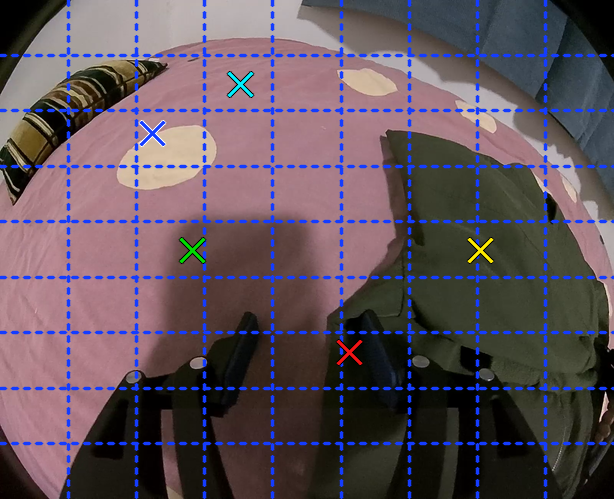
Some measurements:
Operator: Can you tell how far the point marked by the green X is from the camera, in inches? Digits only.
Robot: 5.1
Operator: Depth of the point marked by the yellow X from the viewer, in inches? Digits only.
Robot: 4.8
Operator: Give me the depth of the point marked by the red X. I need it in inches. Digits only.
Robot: 4.4
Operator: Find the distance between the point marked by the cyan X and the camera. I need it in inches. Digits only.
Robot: 9.5
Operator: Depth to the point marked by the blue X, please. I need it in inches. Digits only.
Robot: 7.3
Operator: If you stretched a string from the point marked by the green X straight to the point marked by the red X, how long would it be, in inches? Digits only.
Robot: 4.2
